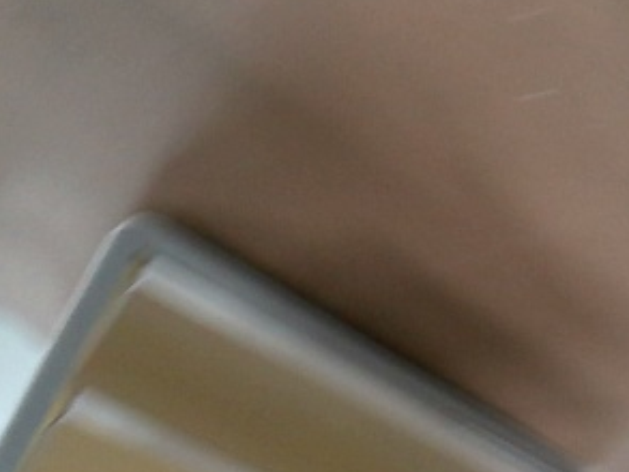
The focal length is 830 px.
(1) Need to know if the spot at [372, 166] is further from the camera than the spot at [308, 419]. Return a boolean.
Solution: False
